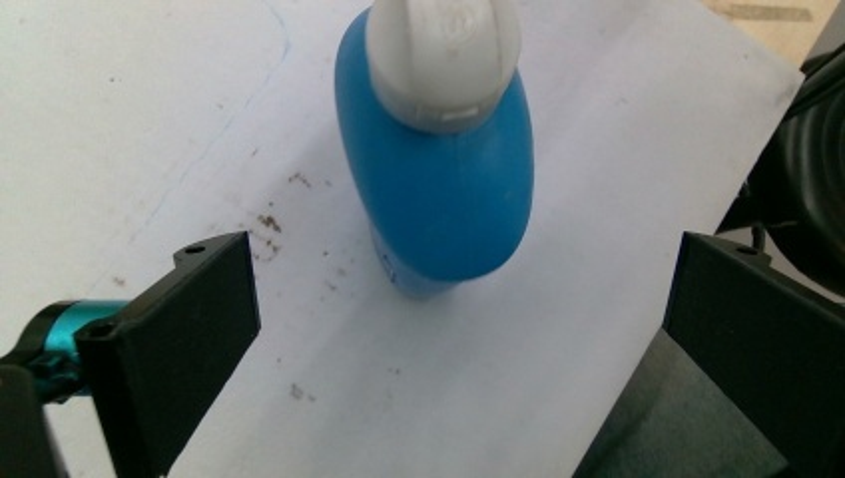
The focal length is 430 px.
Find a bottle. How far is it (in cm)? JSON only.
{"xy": [429, 94], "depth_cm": 8.6}
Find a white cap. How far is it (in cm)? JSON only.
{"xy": [441, 42], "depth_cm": 8.1}
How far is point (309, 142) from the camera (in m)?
0.28
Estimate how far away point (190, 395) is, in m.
0.07
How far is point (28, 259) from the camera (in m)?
0.26
